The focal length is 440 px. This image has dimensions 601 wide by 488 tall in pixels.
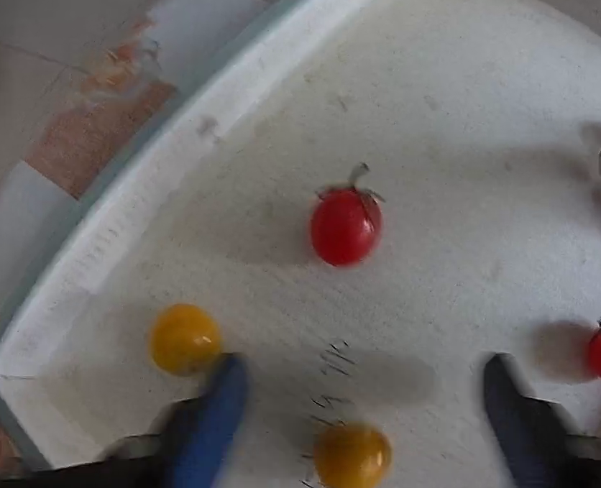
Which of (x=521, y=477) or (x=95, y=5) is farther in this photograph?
(x=95, y=5)

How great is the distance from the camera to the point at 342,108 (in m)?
0.163

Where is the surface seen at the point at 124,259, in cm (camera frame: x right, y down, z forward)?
(-6.4, 0.5, 15.2)

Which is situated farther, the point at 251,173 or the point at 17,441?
the point at 251,173

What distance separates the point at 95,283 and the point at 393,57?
5.76 inches

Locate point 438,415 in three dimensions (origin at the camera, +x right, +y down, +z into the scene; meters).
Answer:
(0.040, 0.052, 0.122)

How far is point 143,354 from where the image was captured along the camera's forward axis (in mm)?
140

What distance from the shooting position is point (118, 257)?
0.498 ft

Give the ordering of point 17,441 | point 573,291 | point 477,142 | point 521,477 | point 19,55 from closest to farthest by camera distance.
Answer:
point 521,477 < point 17,441 < point 573,291 < point 477,142 < point 19,55

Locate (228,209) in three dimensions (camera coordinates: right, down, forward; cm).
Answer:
(-2.5, -1.2, 15.4)

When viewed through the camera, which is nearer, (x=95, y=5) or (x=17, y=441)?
(x=17, y=441)

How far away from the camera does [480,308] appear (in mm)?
132

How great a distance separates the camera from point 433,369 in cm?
12.7

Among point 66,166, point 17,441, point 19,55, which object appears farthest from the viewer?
point 19,55

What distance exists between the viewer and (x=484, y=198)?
0.144 meters

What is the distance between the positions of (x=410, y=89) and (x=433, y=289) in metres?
0.081

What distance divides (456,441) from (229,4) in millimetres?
212

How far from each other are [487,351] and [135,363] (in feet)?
0.377

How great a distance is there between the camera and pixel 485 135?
0.153 metres

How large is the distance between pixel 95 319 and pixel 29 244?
52 mm

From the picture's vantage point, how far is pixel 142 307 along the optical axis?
0.477 ft

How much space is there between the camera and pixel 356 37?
0.176 m

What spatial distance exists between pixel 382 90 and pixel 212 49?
0.081m
